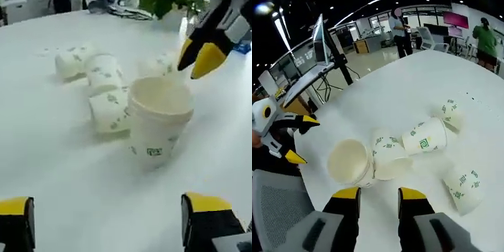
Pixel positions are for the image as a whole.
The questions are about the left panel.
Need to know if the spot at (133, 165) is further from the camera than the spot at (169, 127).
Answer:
Yes
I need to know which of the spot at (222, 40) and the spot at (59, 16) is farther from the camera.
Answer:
The spot at (59, 16)
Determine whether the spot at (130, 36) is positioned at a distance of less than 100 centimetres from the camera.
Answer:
Yes
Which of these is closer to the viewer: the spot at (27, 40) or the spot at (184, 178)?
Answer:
The spot at (184, 178)
